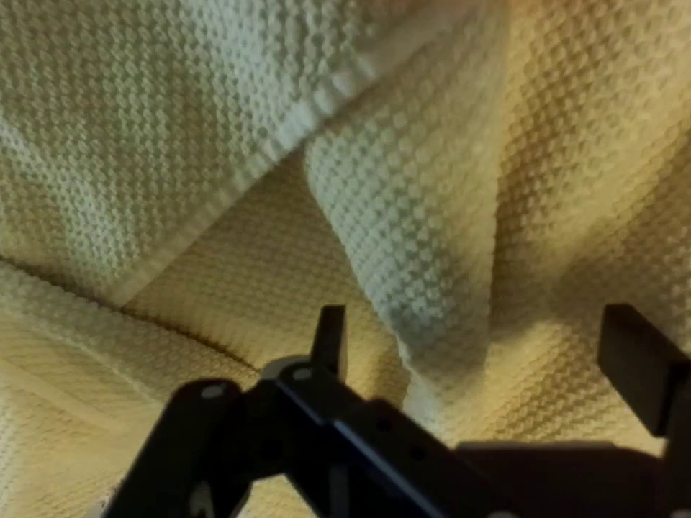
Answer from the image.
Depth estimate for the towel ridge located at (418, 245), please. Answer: 146 millimeters
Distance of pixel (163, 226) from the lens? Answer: 188 millimeters
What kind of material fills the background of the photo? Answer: Bumpy, textured woven cloth
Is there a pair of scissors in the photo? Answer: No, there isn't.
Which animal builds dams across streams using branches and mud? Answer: The beaver
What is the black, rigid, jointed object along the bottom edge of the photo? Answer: It is the gripper that the camera is mounted on.
